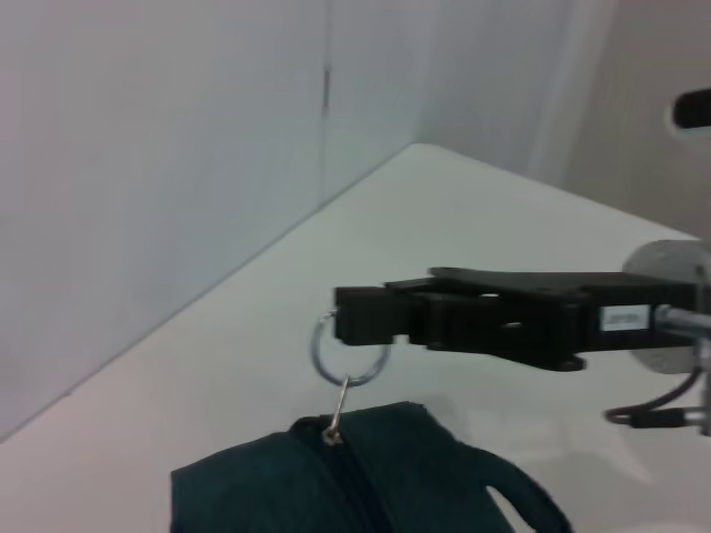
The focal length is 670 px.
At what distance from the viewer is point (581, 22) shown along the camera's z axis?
118.8 cm

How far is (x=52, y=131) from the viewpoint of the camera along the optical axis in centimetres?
36.9

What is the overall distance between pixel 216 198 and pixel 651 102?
1169 millimetres

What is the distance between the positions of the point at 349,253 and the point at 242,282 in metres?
0.105

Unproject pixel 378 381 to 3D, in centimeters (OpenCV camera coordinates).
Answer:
(2.2, 8.4, 50.6)

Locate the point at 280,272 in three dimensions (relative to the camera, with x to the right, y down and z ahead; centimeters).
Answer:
(-6.0, 0.2, 59.4)

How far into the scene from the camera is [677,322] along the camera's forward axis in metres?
0.301

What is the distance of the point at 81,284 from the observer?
437 millimetres

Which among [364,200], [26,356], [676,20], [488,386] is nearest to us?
[26,356]

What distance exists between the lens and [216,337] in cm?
52.7

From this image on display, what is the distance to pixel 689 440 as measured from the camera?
0.495 meters

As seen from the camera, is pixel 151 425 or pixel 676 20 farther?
pixel 676 20

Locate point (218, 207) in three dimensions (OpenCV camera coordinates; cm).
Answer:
(-10.2, -4.9, 52.7)

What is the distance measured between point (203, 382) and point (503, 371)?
0.228 m

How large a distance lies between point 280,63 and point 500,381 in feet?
0.964

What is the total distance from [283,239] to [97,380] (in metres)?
0.219

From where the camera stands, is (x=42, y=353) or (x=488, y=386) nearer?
(x=42, y=353)

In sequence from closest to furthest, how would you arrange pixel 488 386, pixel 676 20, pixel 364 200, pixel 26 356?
pixel 26 356, pixel 488 386, pixel 364 200, pixel 676 20

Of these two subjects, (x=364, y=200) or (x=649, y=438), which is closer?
(x=649, y=438)

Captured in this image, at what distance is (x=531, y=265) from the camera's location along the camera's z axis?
0.639 metres

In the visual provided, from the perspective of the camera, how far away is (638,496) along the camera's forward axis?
44.8cm

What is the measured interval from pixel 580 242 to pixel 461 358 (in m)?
0.223

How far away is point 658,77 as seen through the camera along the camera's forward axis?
1.364 m
